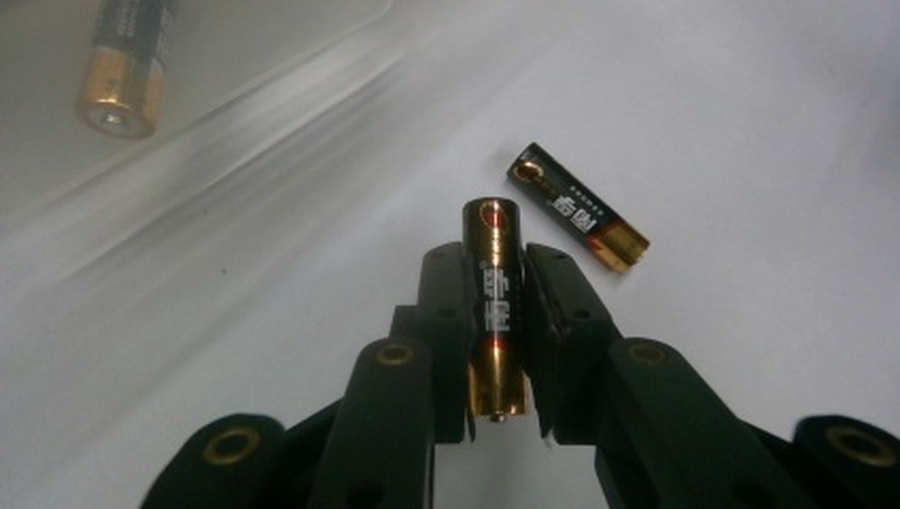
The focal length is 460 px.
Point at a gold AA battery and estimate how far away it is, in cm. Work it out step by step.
Location: (491, 240)
Opposite edges: (491, 198), (500, 420)
Span in pixels = sqrt((500 - 491)^2 + (420 - 198)^2) = 222 px
Physical span ≈ 4.5 cm
Distance from the camera = focal length * physical span / span in pixels = 460 * 4.5 / 222 = 9.3 cm
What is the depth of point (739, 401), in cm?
14.6
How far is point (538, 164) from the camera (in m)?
0.14
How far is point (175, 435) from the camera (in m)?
0.11
